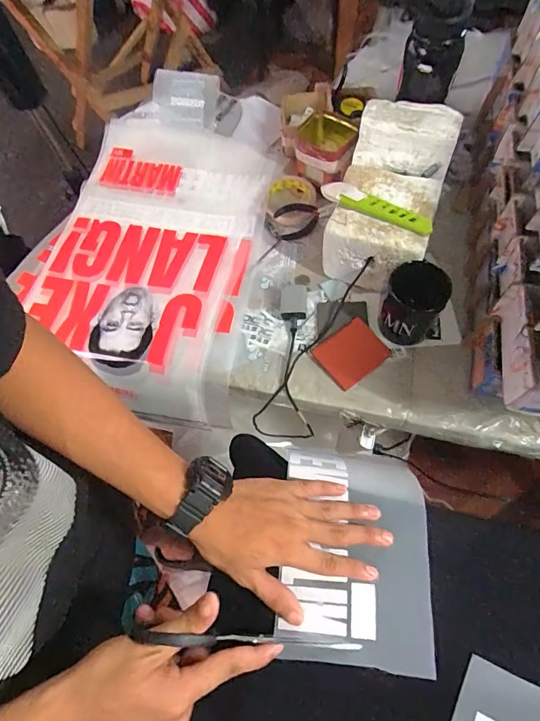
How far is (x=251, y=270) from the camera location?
0.69m

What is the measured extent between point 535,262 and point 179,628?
49.0cm

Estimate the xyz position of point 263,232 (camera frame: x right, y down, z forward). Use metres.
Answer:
(-0.009, -0.219, 0.709)

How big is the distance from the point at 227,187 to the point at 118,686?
72.4 centimetres

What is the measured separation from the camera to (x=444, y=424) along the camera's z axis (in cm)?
55.4

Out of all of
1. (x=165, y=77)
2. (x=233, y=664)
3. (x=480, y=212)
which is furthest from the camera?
(x=165, y=77)

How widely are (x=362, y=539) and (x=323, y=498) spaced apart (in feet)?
0.16

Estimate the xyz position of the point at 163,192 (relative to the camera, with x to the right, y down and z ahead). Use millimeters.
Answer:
(-197, -313, 780)

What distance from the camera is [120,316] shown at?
2.149 feet

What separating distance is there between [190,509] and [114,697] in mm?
128

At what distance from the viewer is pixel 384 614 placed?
0.36 metres

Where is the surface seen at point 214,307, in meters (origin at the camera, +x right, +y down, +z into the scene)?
(-0.085, -0.082, 0.642)

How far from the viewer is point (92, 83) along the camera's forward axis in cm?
158.4

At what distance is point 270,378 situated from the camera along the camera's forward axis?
59.7cm

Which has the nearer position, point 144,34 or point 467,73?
point 467,73

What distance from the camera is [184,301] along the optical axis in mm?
653

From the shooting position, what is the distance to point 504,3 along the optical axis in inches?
38.06

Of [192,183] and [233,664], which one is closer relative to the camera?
[233,664]

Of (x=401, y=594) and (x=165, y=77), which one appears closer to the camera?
(x=401, y=594)

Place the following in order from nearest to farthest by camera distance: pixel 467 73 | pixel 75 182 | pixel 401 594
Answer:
1. pixel 401 594
2. pixel 467 73
3. pixel 75 182

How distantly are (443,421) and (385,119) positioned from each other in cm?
45.2

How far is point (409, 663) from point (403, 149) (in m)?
0.63

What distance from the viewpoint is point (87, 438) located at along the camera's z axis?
335 mm
